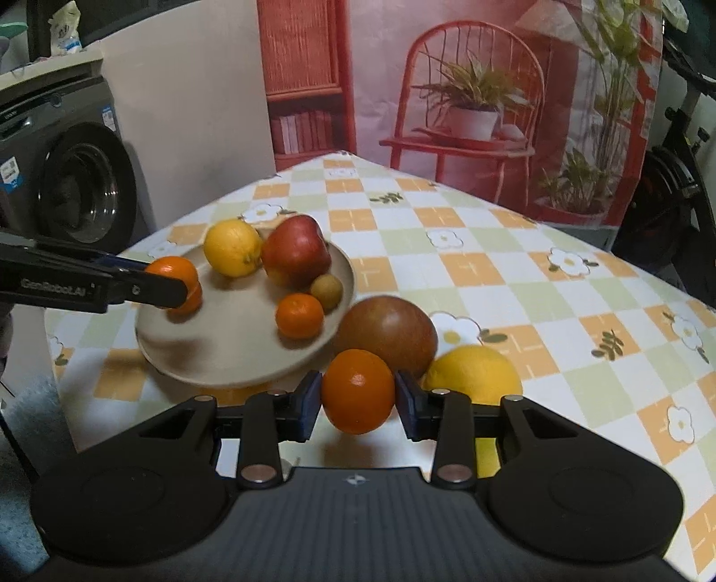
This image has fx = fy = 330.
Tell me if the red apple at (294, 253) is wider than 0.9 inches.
yes
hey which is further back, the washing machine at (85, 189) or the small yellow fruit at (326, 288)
washing machine
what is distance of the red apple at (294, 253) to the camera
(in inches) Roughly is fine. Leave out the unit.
10
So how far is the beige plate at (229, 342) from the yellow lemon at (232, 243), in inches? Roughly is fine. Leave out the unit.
3
